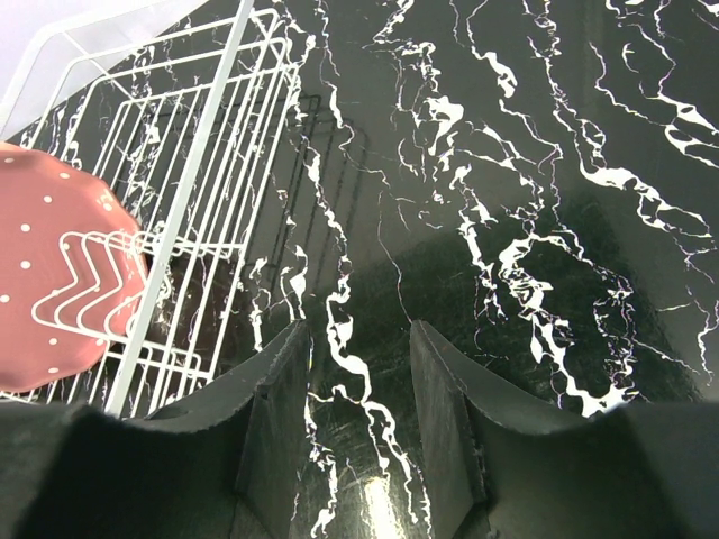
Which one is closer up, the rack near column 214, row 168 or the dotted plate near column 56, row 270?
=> the dotted plate
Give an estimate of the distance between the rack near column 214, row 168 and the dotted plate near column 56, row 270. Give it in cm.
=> 17.4cm
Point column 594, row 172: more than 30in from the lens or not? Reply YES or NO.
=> NO
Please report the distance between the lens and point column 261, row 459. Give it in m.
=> 0.081m
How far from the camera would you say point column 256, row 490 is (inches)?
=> 3.0in
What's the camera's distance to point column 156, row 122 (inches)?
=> 21.0in
